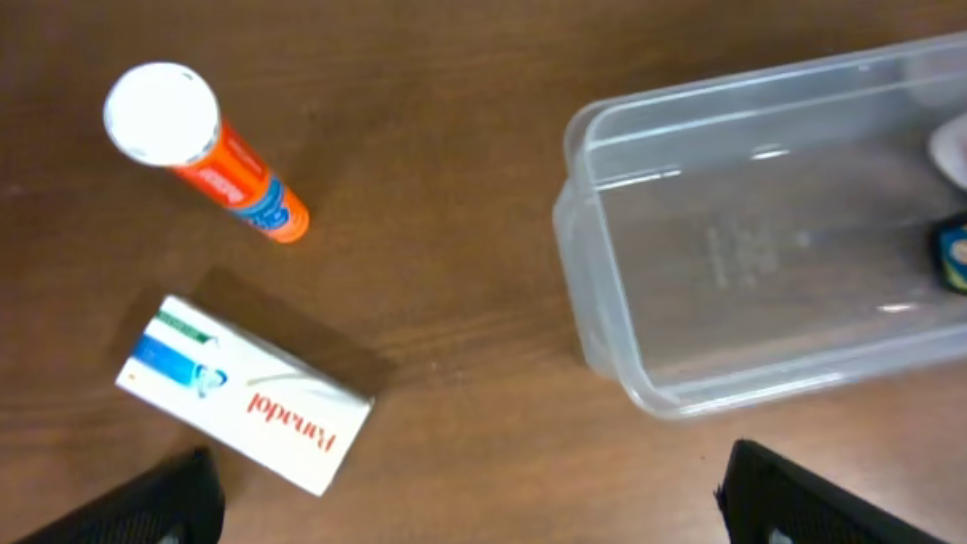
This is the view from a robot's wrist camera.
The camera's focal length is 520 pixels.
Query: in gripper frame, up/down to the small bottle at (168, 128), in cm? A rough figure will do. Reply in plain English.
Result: 5 centimetres up in the tool frame.
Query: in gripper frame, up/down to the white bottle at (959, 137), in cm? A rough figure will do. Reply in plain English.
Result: 2 centimetres up in the tool frame.
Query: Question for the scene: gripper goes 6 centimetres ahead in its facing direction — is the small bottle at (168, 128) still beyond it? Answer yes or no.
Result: Yes.
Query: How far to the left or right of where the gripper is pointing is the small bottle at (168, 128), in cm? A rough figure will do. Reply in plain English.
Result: Probably 10 centimetres to the left.
